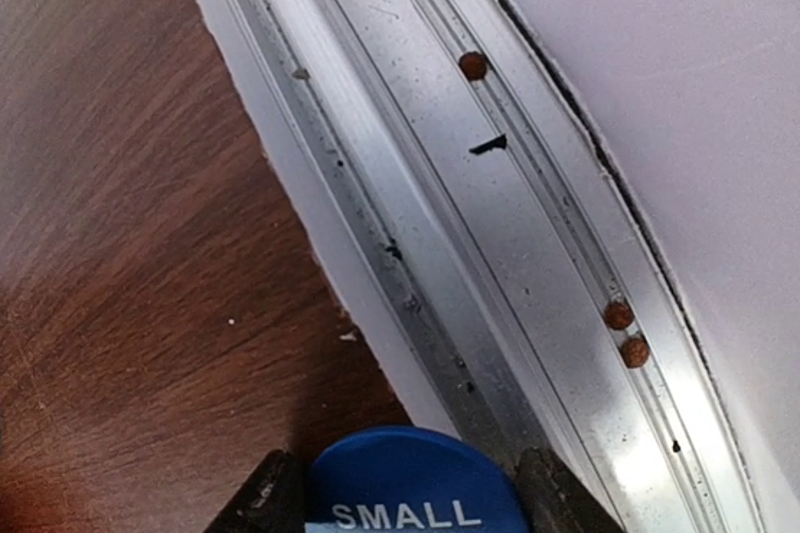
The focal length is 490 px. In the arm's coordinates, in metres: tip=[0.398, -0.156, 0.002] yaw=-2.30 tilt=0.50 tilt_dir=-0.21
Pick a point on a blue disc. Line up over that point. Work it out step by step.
Blue disc: pixel (395, 493)
Where the gripper would land: (412, 475)
Offset right in the picture ≈ 0.001 m
Offset up in the picture ≈ 0.003 m
Picture right, in the arm's axes = (cos(yaw), sin(yaw)) = (cos(-2.30), sin(-2.30)) = (-0.666, -0.746)
Picture up, in the arm's axes = (-sin(yaw), cos(yaw)) = (0.746, -0.666)
Move = offset right × picture right + offset up × picture up = 0.001 × (-0.666, -0.746) + 0.003 × (0.746, -0.666) = (0.002, -0.003) m
New position = tip + move = (0.398, -0.156) + (0.002, -0.003) = (0.400, -0.159) m
Distance to move = √(0.002² + (-0.003)²) = 0.004 m
Already lined up (within 0.02 m)? 0.004 < 0.02, so yes
